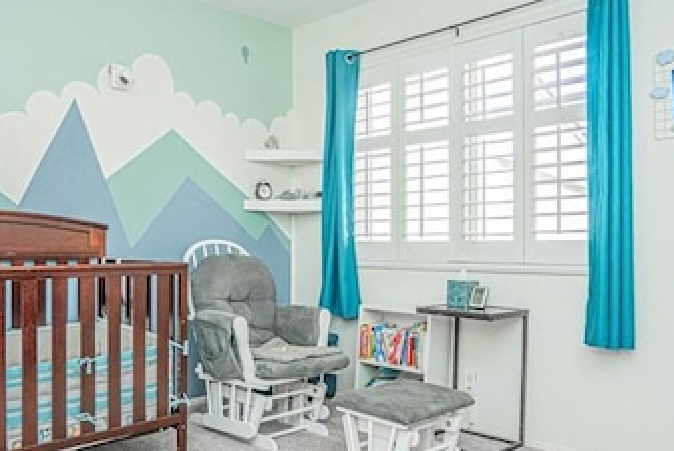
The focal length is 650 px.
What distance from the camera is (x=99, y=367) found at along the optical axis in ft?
7.82

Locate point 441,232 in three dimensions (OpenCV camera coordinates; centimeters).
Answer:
(55, 5, 366)

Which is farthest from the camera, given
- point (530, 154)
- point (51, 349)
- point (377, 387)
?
point (530, 154)

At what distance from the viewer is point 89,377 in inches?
91.0

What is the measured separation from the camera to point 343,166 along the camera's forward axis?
392 cm

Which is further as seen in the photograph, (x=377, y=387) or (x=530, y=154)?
(x=530, y=154)

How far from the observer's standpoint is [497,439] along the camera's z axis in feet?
10.8

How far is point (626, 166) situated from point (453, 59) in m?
1.10

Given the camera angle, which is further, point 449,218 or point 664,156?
point 449,218

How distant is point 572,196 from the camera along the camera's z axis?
320 centimetres

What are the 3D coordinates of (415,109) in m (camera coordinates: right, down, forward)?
(0.41, -0.64, 3.79)

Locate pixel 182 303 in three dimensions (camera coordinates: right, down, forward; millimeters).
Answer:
(-676, 338, 2728)

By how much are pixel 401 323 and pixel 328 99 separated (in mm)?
1412

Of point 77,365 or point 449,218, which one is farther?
point 449,218

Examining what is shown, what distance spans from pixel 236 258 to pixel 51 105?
126 centimetres

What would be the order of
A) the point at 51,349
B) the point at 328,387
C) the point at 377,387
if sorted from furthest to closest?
1. the point at 328,387
2. the point at 377,387
3. the point at 51,349

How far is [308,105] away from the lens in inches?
170

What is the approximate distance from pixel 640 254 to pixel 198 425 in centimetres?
221

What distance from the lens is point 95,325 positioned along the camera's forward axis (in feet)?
7.92

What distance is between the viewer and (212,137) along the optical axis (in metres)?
3.86

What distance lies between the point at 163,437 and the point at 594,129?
241 cm

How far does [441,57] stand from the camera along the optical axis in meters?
3.69

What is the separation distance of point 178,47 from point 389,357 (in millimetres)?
2122
